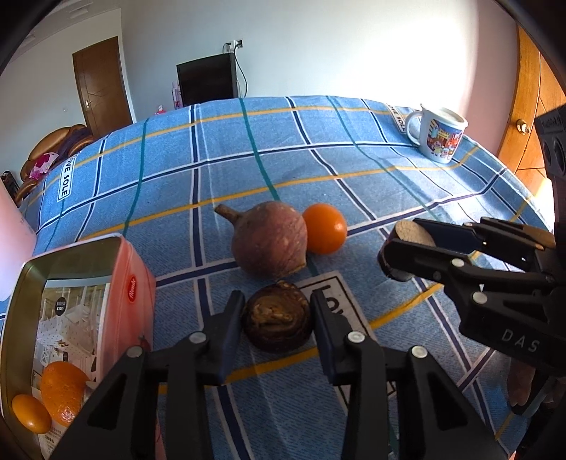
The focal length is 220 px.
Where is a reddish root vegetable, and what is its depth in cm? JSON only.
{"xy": [270, 239], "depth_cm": 11.7}
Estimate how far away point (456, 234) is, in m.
0.107
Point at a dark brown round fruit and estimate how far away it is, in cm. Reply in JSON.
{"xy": [278, 320], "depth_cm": 9.6}
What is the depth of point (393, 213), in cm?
19.1
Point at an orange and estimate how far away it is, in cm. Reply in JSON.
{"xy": [324, 228], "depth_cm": 14.4}
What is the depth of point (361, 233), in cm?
17.3
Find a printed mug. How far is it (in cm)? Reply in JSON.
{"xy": [440, 132], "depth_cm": 25.4}
